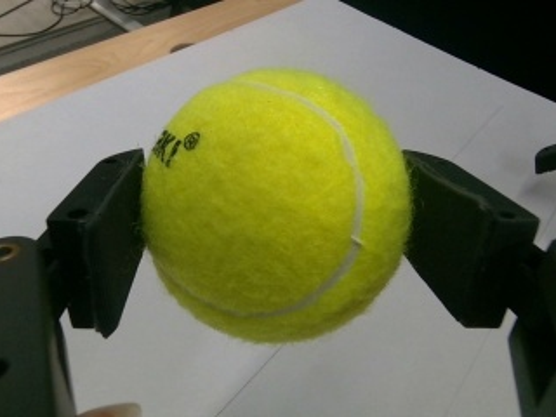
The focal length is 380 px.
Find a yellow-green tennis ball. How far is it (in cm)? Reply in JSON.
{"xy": [275, 195], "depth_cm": 6.2}
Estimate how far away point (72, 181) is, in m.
0.296
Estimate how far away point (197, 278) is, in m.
0.070
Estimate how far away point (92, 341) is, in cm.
22.2
